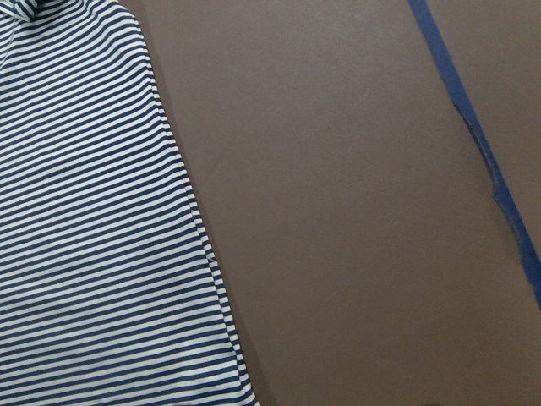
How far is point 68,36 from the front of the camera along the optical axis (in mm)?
318

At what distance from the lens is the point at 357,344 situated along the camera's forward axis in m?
0.246

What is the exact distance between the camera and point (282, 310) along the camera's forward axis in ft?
0.850

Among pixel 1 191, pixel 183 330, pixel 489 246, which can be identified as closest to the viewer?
pixel 489 246

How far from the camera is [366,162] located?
0.839 feet

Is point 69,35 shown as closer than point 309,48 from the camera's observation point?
No

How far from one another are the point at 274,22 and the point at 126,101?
12.6 cm

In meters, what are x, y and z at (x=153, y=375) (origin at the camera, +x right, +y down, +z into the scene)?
(-0.082, 0.121, 0.271)

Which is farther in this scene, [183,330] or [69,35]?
[69,35]

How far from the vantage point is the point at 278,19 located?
279 mm

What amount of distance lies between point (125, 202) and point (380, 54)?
8.22 inches

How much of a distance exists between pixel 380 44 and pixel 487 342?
0.649 ft

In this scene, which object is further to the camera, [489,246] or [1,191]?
[1,191]

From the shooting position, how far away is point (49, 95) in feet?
1.036

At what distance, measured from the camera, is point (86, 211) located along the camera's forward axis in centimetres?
29.7

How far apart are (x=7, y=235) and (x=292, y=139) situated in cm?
23.8

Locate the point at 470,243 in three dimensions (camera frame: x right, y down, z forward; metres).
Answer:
(0.120, 0.025, 0.237)

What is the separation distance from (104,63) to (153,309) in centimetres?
19.3

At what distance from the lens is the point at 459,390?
230 mm

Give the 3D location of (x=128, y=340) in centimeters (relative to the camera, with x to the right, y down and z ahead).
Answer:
(-10.1, 9.8, 27.7)

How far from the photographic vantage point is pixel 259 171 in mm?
272

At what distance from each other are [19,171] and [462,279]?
335 millimetres

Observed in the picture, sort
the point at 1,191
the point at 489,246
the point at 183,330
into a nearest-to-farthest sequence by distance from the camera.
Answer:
the point at 489,246 < the point at 183,330 < the point at 1,191
